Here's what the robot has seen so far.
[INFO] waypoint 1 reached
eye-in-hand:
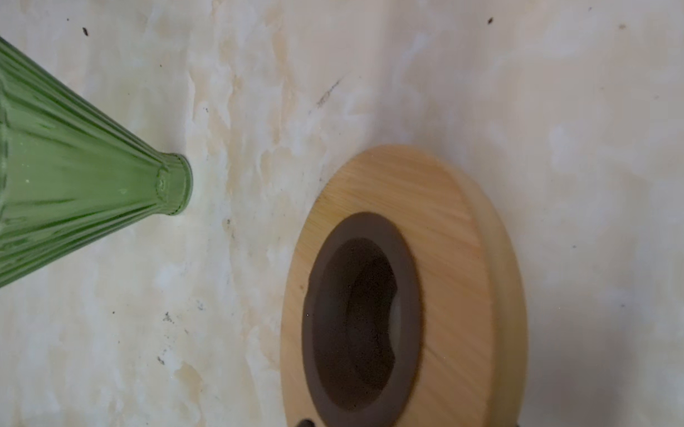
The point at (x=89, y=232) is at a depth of 170 millimetres.
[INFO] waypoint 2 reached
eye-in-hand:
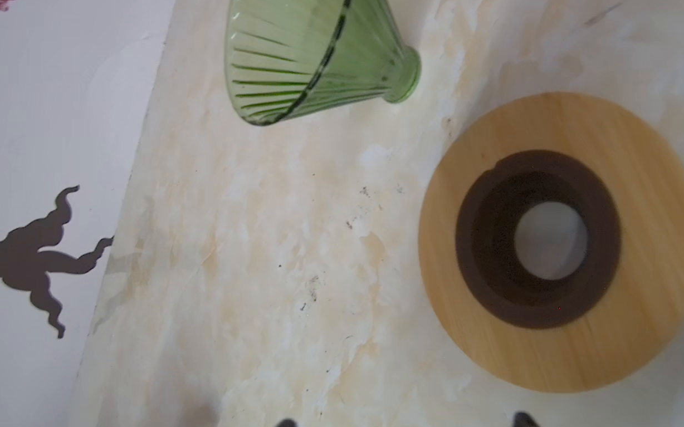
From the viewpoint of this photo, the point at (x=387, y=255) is 212 millimetres away.
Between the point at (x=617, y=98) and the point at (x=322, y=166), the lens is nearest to the point at (x=617, y=98).
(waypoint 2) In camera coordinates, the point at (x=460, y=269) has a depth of 150 millimetres.
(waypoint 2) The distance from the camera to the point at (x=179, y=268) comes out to 426 millimetres.
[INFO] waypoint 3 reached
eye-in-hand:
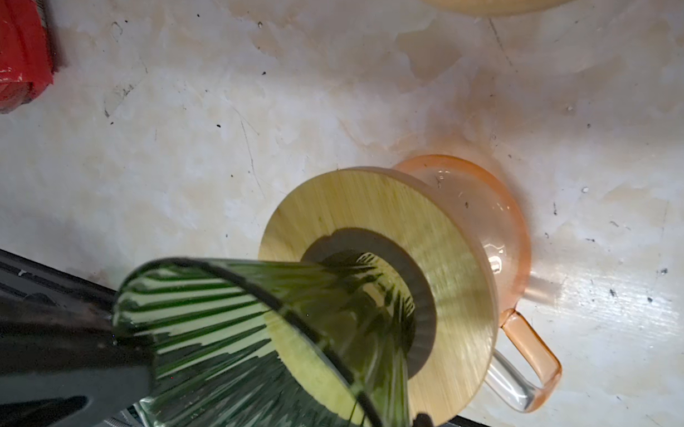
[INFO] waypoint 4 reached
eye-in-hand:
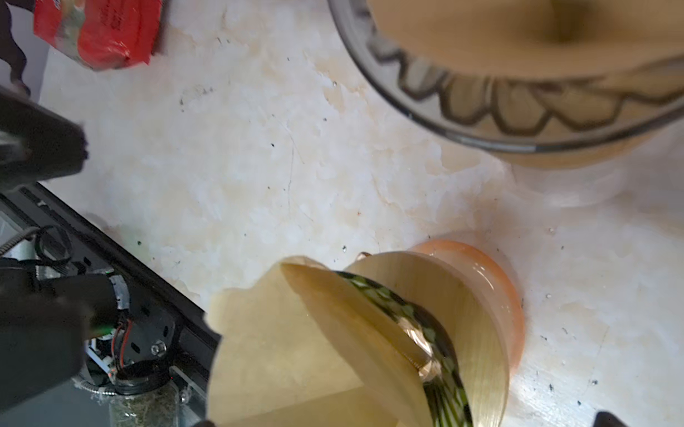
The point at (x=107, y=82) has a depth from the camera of 478 millimetres.
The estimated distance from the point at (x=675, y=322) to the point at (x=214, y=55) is 417 millimetres.
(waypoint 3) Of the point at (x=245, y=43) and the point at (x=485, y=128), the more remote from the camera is the point at (x=245, y=43).
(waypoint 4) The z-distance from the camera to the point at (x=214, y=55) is 386 millimetres.
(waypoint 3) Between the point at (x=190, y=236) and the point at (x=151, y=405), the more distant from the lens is the point at (x=190, y=236).
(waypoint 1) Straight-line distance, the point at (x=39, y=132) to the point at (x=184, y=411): 139 millimetres.
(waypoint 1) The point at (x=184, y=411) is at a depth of 207 millimetres.
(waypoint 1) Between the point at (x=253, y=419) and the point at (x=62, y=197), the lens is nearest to the point at (x=62, y=197).
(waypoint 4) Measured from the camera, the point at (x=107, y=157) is 476 millimetres away.
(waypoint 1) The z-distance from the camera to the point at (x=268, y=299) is 176 millimetres.
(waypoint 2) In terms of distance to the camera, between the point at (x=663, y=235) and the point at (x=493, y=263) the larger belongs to the point at (x=493, y=263).
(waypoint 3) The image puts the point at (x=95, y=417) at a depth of 118 millimetres.
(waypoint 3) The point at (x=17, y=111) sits 434 millimetres from the camera.
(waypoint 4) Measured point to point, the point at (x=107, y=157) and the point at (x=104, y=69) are 90 millimetres apart.
